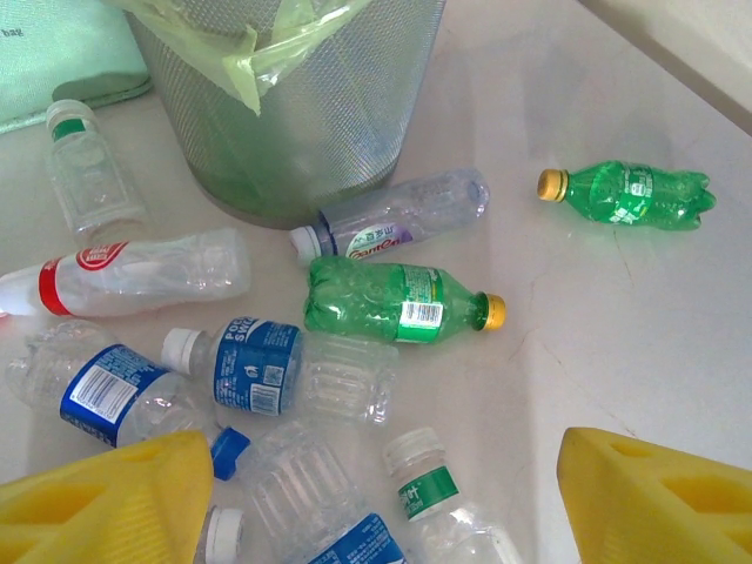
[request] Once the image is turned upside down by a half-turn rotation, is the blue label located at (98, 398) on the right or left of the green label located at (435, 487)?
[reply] right
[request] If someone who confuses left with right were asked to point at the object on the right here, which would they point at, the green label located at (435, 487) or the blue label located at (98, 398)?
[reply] the blue label
